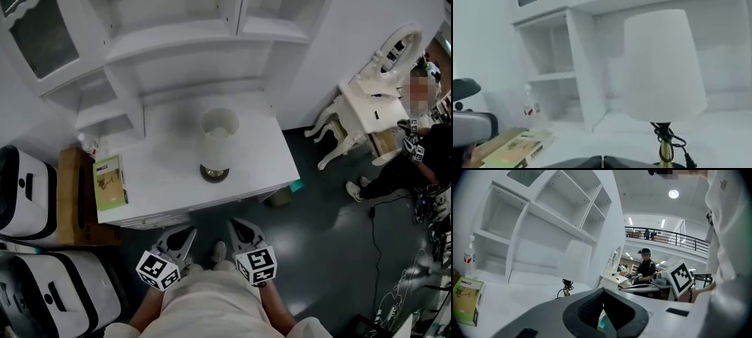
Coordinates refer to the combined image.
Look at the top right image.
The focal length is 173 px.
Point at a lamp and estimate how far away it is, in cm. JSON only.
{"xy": [662, 63], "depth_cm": 26.2}
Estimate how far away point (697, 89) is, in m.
0.261
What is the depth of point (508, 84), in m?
1.159
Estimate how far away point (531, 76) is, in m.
0.781
